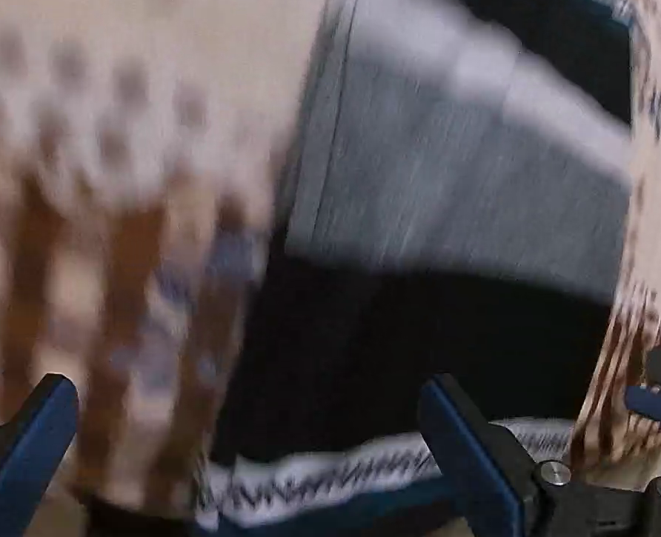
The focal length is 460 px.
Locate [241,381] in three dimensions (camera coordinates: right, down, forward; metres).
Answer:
(-0.030, 0.039, 0.153)

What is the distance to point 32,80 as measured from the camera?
4.05 inches

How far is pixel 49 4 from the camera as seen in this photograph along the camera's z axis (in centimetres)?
10.0

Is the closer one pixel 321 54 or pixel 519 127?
pixel 321 54

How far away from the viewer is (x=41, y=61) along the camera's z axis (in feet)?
0.335

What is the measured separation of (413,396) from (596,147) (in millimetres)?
171

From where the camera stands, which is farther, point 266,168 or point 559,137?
point 559,137

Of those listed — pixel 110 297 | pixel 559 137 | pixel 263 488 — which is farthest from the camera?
pixel 559 137

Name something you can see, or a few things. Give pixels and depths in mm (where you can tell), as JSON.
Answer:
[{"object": "white zigzag-stitched hem", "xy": [354, 475]}, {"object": "striped knitted garment", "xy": [456, 132], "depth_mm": 171}]

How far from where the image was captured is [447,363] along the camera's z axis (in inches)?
7.56

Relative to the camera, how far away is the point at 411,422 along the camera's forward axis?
0.620ft

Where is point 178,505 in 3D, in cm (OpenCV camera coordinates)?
(-5.5, 9.4, 15.5)

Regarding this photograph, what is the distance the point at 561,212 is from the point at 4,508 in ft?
0.805

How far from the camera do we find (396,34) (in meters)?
0.153

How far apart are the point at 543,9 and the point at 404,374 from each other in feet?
0.633

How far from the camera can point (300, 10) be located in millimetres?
136

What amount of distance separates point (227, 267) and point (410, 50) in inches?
4.10

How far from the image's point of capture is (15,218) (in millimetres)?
111
